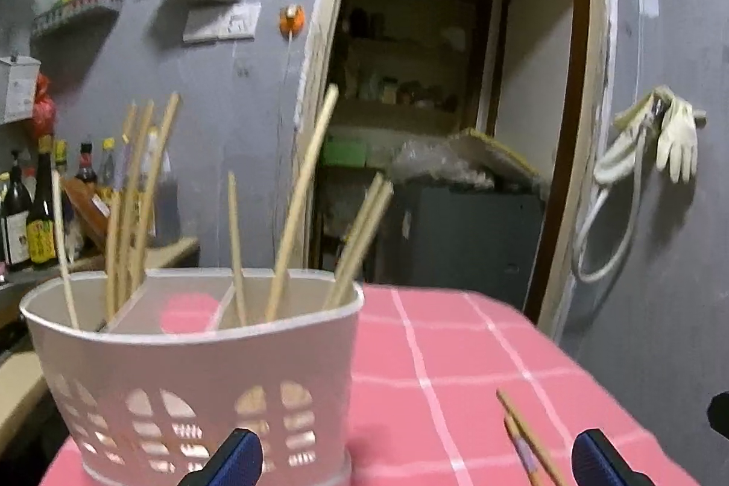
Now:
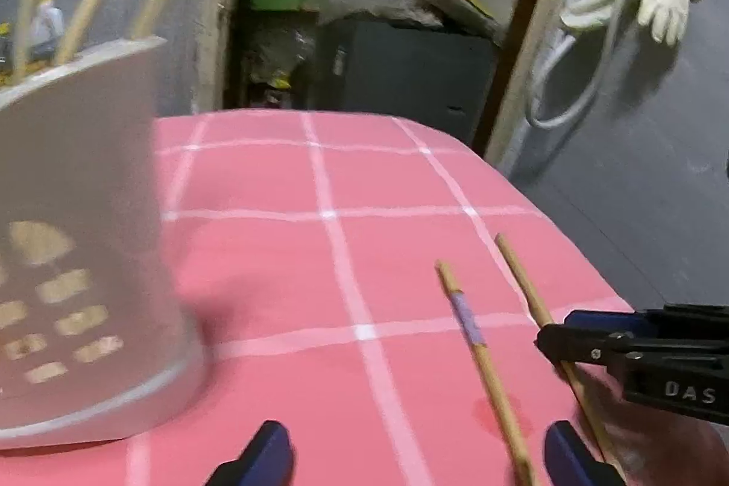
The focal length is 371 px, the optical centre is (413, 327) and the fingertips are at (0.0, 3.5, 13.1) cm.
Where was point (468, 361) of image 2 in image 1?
[527, 483]
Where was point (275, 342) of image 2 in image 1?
[396, 468]
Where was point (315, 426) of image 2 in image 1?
out of view
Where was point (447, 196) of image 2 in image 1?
[510, 365]
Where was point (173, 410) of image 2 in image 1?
out of view
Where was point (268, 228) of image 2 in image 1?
[382, 391]
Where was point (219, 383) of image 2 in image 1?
out of view
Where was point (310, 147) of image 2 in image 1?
[405, 326]
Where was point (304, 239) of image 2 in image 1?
[408, 401]
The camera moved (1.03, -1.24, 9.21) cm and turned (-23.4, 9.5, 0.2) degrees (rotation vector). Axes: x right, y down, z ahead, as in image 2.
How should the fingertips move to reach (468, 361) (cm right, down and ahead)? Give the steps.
Match in image 1: (527, 483)
Lens distortion: too large to triangulate
Depth by eye ≈ 17.7 cm
Right of the camera = (x − centre x) × depth / focal length = (468 − 413) × 17.7 / 371 = 2.6 cm
Down from the camera = (y − centre y) × depth / focal length = (361 − 327) × 17.7 / 371 = 1.6 cm
From the fingertips = (right, down, depth) − fingertips = (2.6, 1.6, 17.7) − (0.0, 3.5, 13.1) = (2.6, -1.9, 4.6) cm
Between the fingers? no
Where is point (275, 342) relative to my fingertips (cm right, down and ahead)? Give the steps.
Match in image 1: (396, 468)
Lens distortion: too large to triangulate
Depth by eye ≈ 15.9 cm
Right of the camera ≈ -6.2 cm
Down from the camera ≈ 0.7 cm
From the fingertips = (right, down, depth) − fingertips = (-6.2, 0.7, 15.9) − (0.0, 3.5, 13.1) = (-6.2, -2.8, 2.8) cm
Between the fingers? no
